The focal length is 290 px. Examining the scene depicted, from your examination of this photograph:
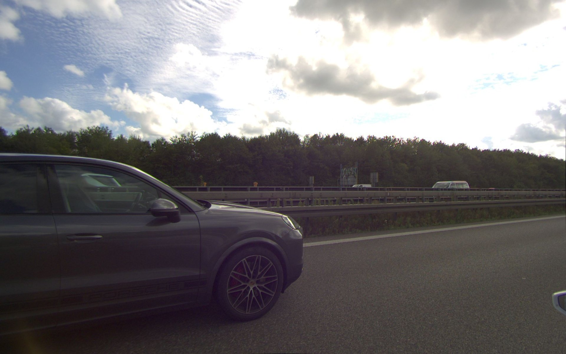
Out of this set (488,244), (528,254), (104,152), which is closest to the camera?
(528,254)

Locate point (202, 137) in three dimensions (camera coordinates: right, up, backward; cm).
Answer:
(-2211, 1065, -7819)

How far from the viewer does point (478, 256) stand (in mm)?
5928

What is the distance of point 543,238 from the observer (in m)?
7.98

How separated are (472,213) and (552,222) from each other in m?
2.77

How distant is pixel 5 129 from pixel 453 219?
50.7 m

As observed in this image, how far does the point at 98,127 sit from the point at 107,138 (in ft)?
26.7

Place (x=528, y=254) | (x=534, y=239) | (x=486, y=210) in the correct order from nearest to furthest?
(x=528, y=254) < (x=534, y=239) < (x=486, y=210)

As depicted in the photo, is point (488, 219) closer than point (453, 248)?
No

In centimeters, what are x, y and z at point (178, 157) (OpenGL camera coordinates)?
(-2596, 515, -7039)

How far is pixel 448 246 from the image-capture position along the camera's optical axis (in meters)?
6.78

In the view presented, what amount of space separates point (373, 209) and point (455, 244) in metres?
3.06

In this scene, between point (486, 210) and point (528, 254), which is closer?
point (528, 254)

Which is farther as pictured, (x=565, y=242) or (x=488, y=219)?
(x=488, y=219)

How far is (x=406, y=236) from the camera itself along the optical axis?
26.2 feet

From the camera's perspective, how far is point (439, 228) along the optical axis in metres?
9.44

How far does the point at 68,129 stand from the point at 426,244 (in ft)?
269

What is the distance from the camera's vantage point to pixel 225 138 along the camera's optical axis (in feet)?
241

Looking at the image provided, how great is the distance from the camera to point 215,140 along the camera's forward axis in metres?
68.8

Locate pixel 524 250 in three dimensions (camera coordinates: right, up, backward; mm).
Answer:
(5333, -1531, -6458)

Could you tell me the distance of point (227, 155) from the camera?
234 ft

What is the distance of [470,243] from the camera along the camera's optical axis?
7.09 meters

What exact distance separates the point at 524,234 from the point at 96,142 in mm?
74829
